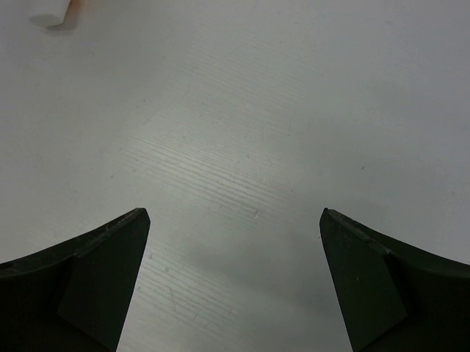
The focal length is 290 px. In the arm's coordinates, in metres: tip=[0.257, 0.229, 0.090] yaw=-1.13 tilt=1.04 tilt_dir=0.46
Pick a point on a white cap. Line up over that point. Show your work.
White cap: at (46, 12)
Spot straight below the gripper: (238, 220)
Offset right in the image ≈ -0.178 m
Offset up in the image ≈ 0.194 m
Image right, in the arm's axes = (cos(yaw), sin(yaw)) = (cos(-1.13), sin(-1.13)) = (0.427, -0.904)
Image up, in the arm's axes = (-sin(yaw), cos(yaw)) = (0.904, 0.427)
Move = offset right · image right + offset up · image up = -0.178 · (0.427, -0.904) + 0.194 · (0.904, 0.427) = (0.099, 0.244) m
New position = tip + move = (0.257, 0.229) + (0.099, 0.244) = (0.356, 0.473) m
Length of the move = √(0.099² + 0.244²) = 0.263 m
Lined up to begin with (within 0.02 m)? 0.263 ≥ 0.02, so no
